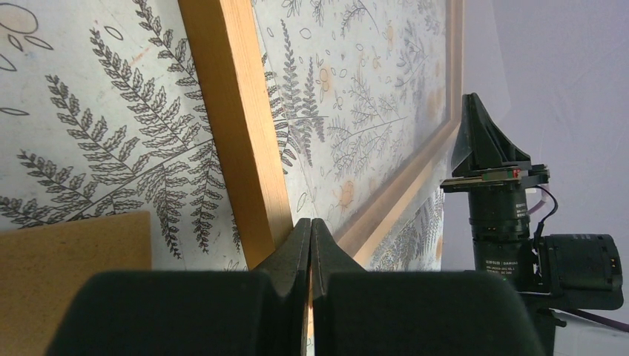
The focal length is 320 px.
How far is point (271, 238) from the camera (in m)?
0.131
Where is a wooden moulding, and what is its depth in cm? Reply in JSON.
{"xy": [216, 18], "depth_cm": 10.7}
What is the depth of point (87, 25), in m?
0.088
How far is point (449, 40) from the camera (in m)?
0.448
